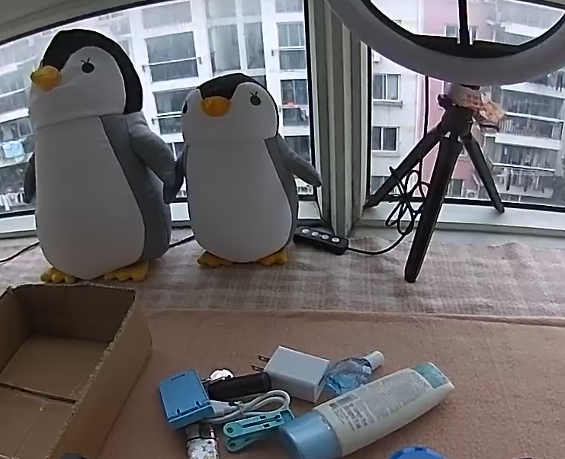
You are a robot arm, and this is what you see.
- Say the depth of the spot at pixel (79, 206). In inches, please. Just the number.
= 19.8
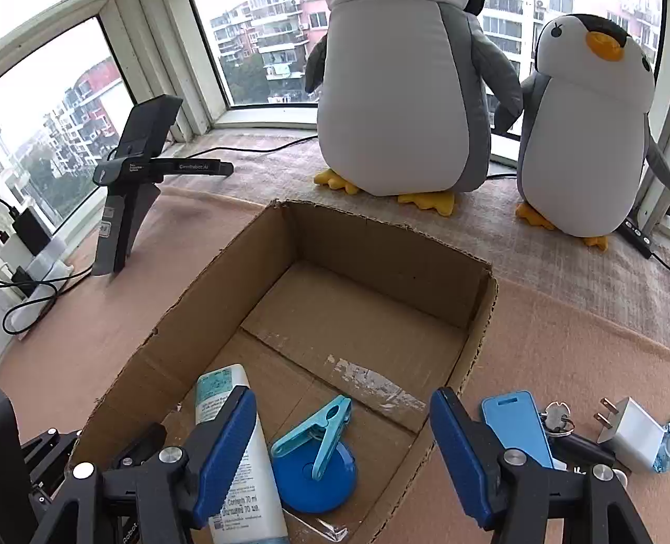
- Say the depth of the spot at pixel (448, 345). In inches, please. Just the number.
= 8.0
